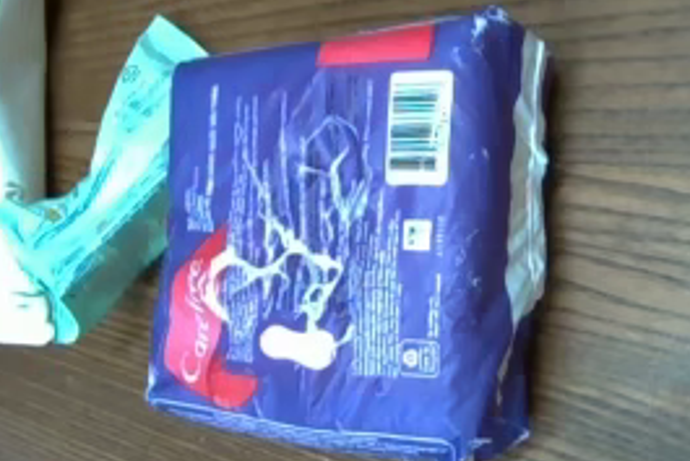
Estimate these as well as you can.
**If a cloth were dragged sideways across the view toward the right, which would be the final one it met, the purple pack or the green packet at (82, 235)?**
the purple pack

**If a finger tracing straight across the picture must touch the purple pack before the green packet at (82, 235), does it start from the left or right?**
right

